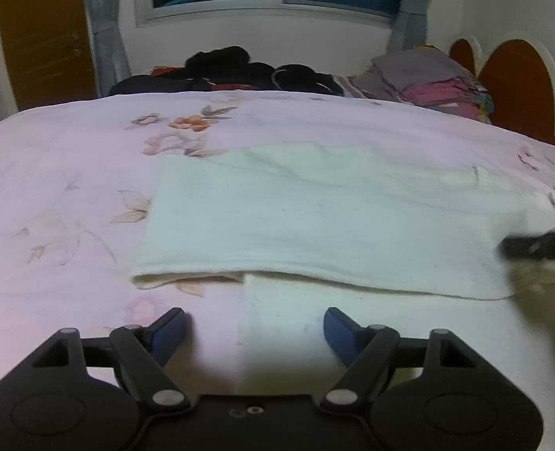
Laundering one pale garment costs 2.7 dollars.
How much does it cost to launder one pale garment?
2.7 dollars
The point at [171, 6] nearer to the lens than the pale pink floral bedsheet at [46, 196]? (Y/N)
N.
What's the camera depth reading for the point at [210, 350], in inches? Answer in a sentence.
From the lens, the point at [210, 350] is about 5.3 in away.
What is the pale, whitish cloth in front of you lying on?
A bed with a floral sheet
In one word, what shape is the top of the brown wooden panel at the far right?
Curved
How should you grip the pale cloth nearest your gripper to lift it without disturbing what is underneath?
Pinch only its edge, lift gently
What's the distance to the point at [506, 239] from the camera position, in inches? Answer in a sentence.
Relative to the camera, the point at [506, 239] sits at a depth of 8.0 in.
